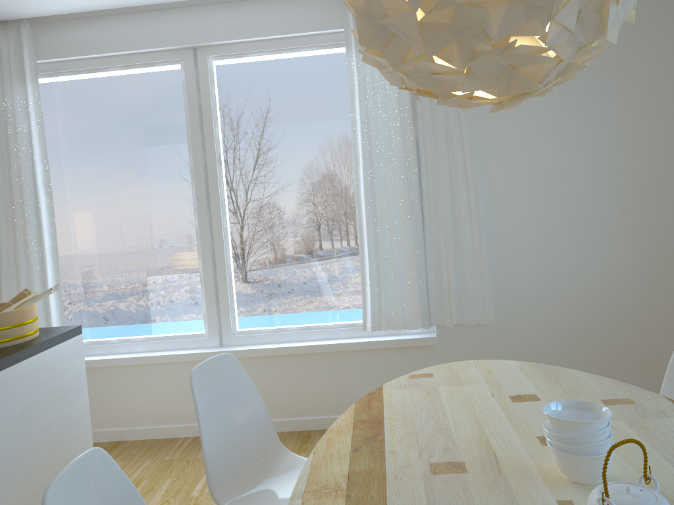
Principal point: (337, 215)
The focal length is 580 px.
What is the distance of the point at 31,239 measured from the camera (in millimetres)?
3645

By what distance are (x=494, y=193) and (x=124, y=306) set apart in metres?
2.47

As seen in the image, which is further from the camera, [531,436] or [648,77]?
[648,77]

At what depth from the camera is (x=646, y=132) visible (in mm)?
3461

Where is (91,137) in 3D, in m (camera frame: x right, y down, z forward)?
(-1.60, -0.51, 3.79)

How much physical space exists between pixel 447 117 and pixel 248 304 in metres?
1.72

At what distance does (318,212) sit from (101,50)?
170 cm

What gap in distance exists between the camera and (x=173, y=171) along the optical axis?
12.3ft

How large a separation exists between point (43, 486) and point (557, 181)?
3.04 m

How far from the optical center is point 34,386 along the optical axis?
2.28 m

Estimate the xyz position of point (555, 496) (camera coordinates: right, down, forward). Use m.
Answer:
(0.48, 0.62, 1.29)

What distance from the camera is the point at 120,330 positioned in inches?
150

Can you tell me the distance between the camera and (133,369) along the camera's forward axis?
12.2ft

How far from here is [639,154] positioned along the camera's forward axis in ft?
11.4

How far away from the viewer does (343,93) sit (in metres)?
3.67

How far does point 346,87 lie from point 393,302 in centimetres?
137

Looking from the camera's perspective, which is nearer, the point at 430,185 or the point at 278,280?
the point at 430,185

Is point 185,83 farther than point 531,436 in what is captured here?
Yes

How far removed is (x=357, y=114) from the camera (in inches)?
139

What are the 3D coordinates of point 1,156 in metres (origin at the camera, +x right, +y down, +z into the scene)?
(-2.10, -0.37, 3.65)

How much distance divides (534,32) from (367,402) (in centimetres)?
136
